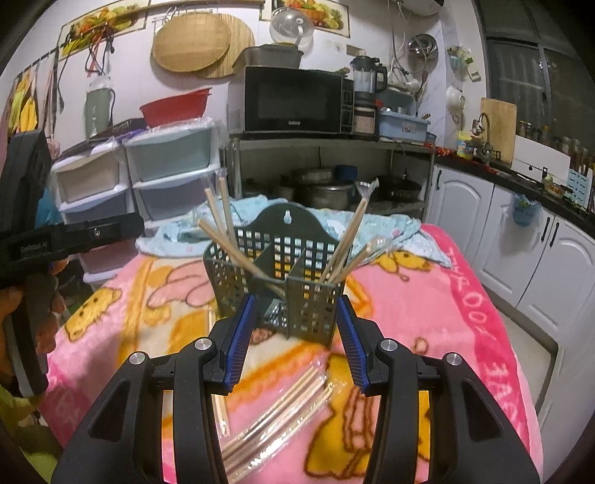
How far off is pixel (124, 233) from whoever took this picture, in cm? 12.2
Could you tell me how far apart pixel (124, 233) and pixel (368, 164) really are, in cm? 152.4
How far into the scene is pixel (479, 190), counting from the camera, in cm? 93.0
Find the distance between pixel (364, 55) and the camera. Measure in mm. 1034
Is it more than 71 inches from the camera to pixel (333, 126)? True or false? False.
